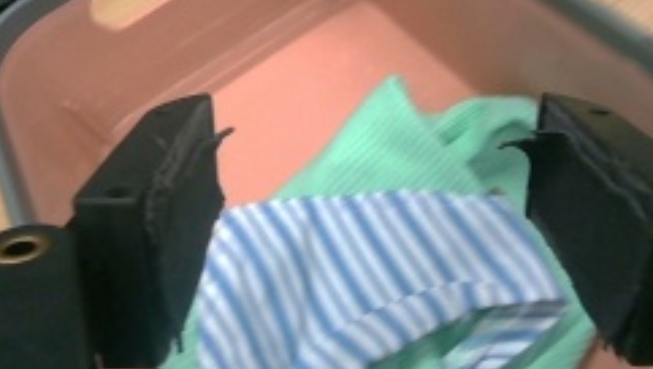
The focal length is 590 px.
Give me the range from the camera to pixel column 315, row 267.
Roughly 227mm.
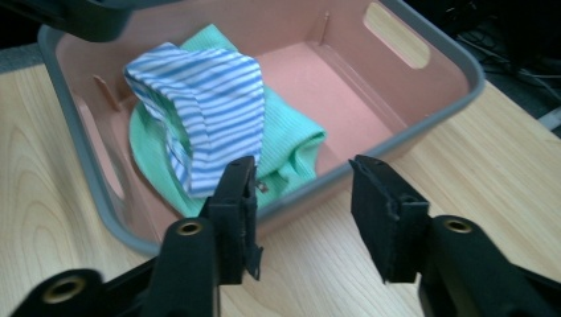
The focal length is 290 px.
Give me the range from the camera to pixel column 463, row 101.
Roughly 194mm.
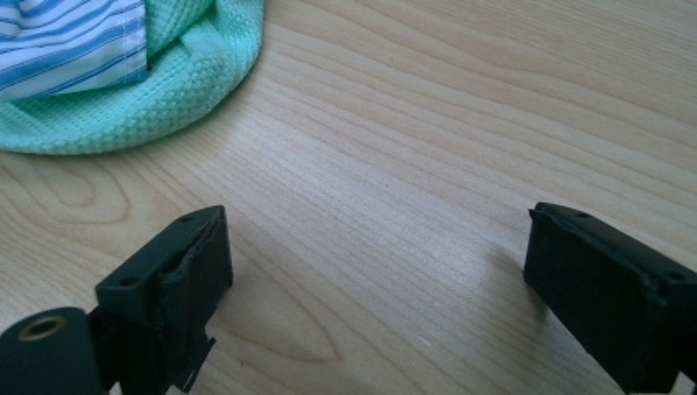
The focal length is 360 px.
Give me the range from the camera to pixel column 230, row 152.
Roughly 121mm.
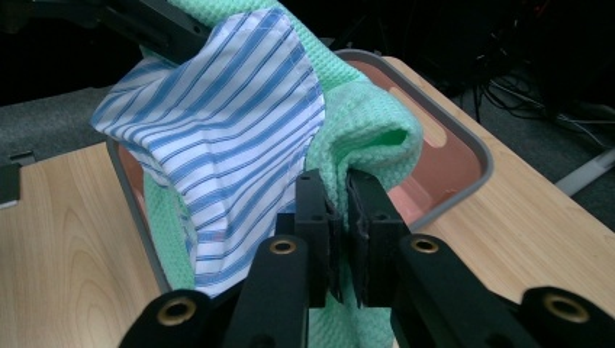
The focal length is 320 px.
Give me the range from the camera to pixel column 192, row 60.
Roughly 111mm.
